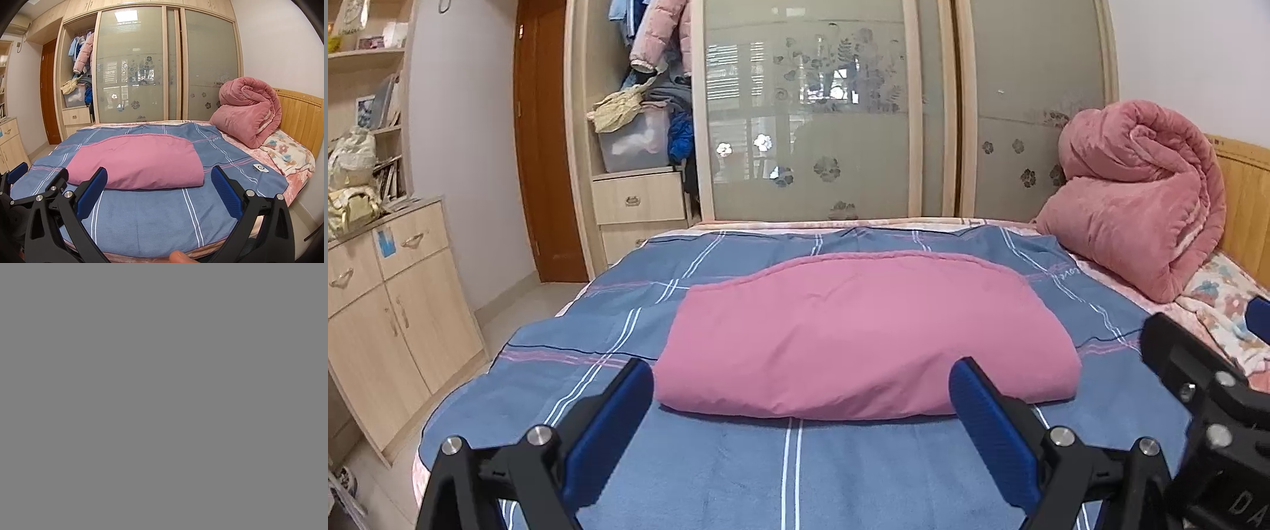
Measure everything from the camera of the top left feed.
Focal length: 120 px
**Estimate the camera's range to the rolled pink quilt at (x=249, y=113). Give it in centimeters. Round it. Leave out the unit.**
74

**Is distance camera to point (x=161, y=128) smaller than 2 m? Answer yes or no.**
Yes.

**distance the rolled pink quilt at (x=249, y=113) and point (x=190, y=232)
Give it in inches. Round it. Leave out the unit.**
33

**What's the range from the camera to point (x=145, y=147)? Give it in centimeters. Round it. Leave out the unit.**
53

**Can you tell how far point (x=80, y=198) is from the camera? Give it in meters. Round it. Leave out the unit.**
0.06

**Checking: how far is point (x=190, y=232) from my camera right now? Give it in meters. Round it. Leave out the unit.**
0.26

